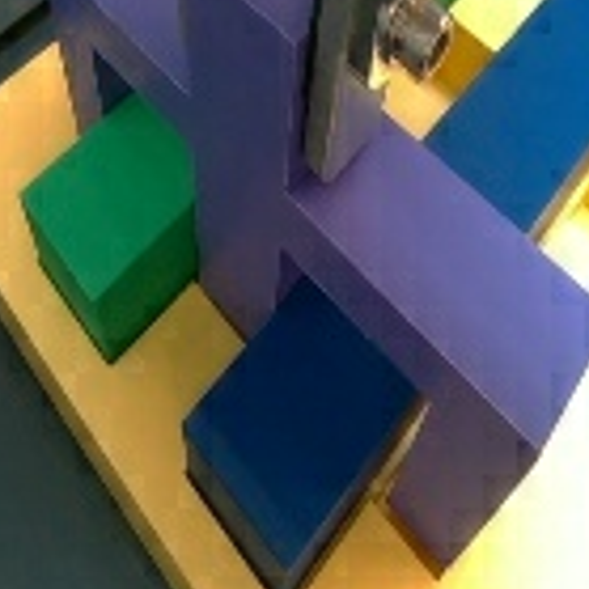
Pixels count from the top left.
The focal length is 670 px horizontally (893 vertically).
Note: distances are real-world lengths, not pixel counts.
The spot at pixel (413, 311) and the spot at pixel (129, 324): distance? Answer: 4 inches
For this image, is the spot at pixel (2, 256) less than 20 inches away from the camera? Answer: yes
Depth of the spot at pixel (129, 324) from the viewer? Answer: 8 inches
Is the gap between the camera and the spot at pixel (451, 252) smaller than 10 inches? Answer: yes
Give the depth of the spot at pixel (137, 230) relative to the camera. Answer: 7 inches
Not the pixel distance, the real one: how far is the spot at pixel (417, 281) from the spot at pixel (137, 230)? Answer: 3 inches
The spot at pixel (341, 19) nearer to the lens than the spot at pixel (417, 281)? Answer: yes
